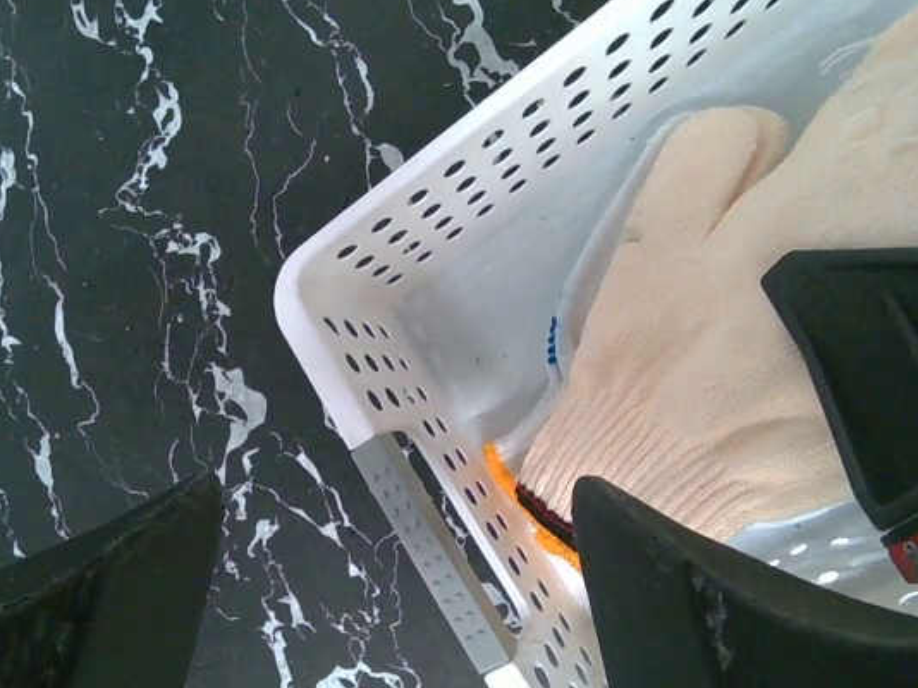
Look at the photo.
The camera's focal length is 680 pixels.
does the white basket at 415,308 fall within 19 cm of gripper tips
Yes.

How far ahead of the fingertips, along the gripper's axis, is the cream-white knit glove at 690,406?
5.8 cm.

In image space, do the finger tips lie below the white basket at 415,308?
Yes.

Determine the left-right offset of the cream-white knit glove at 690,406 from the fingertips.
9.4 cm to the right.

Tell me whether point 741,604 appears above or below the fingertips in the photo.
Below.

